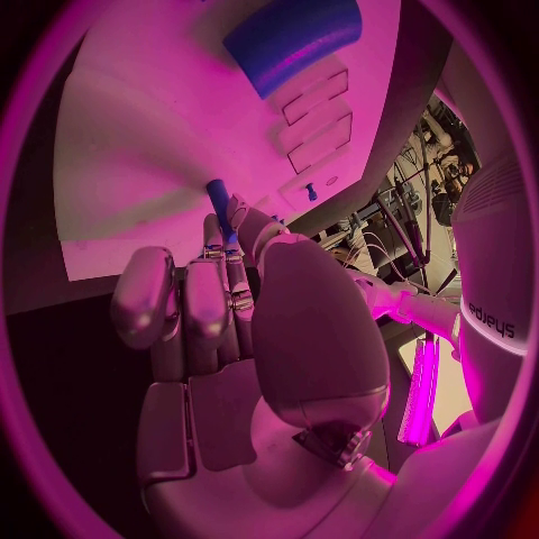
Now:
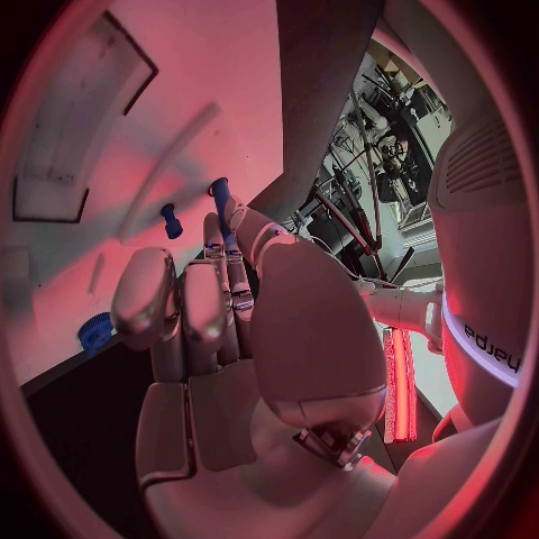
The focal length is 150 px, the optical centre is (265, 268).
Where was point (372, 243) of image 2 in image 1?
[421, 256]
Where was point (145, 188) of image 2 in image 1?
[309, 171]
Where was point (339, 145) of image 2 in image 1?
[402, 154]
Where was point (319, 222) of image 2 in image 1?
[375, 229]
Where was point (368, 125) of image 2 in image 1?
[432, 139]
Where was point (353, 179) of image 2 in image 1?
[412, 192]
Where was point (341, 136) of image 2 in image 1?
[405, 145]
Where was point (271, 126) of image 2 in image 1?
[364, 154]
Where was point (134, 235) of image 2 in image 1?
[289, 192]
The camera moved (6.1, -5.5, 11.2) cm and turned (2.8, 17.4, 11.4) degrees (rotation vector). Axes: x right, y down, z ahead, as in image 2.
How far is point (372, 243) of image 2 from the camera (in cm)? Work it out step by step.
Match in image 1: (421, 256)
Lens distortion: too large to triangulate
Depth ≈ 57.9 cm
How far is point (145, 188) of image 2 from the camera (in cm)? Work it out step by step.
Match in image 1: (309, 171)
Lens distortion: too large to triangulate
Depth ≈ 7.5 cm
